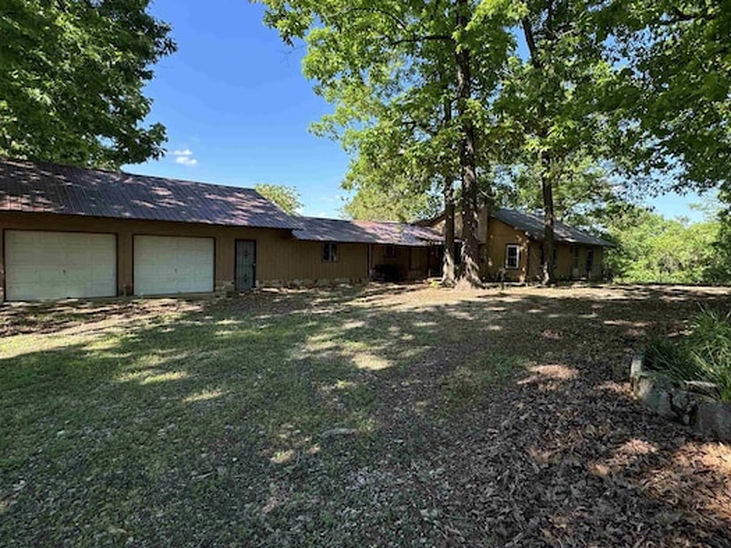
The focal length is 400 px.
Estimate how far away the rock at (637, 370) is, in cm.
409.0
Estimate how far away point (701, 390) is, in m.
3.492
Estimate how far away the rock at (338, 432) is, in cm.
369.5
